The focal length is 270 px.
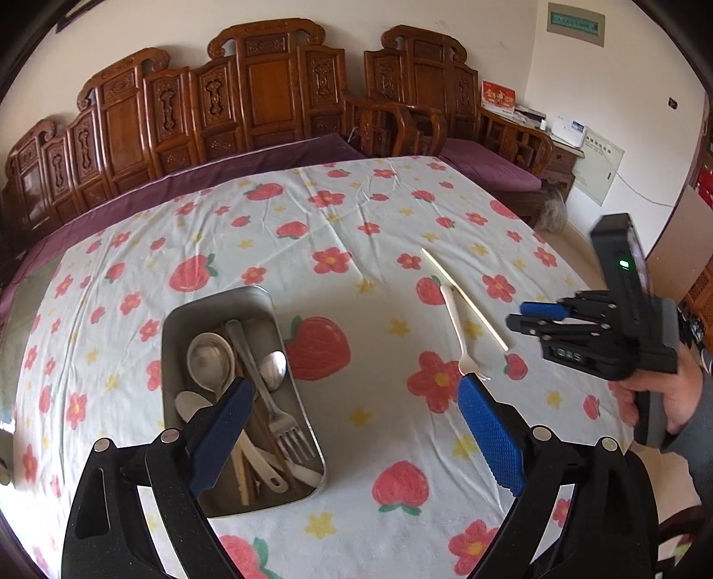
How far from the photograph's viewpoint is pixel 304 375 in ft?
0.88

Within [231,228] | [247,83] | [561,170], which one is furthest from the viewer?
[561,170]

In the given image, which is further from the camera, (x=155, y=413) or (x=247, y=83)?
(x=247, y=83)

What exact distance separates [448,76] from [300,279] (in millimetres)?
1487

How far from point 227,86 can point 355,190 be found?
930 mm

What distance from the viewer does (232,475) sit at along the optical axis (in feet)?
0.63

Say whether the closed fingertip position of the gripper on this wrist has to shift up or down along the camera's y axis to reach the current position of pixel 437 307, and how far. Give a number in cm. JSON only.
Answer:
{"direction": "up", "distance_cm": 2.9}

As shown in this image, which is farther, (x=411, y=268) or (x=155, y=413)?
(x=411, y=268)

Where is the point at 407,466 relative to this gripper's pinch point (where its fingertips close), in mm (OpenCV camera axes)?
(46, 111, 80)

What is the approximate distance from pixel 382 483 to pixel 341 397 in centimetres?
9.2

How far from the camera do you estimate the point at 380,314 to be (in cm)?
32.0

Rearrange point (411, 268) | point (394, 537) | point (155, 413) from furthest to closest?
1. point (411, 268)
2. point (155, 413)
3. point (394, 537)

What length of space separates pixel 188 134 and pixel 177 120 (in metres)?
0.10

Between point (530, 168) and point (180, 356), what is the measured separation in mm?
1514

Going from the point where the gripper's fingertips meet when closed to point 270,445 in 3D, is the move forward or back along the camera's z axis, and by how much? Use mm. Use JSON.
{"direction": "forward", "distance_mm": 85}

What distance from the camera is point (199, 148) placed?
913 millimetres

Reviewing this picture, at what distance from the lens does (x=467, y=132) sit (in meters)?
1.26

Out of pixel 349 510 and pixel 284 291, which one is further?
pixel 284 291

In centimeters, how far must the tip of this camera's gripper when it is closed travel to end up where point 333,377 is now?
14.3

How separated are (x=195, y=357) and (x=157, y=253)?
275mm

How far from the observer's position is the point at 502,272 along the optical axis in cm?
38.2

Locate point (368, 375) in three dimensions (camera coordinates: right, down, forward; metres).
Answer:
(0.012, 0.073, 0.269)

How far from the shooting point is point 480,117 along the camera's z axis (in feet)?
3.91

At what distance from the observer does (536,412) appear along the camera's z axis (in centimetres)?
23.9

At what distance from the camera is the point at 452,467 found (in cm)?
20.8

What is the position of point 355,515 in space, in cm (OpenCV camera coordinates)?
(0.0, 17.9, 18.0)

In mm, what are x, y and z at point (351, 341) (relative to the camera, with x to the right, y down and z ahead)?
(-5, 41, 295)
